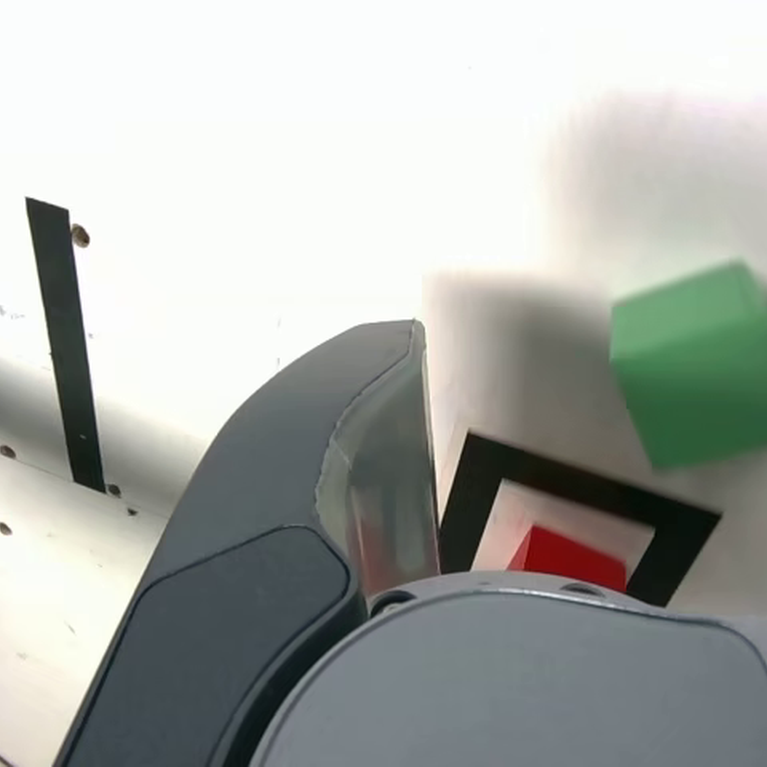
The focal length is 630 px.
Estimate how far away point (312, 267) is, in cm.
22.3
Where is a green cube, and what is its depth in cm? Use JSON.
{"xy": [697, 347], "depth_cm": 15.7}
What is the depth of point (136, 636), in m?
0.07
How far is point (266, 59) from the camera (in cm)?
19.2
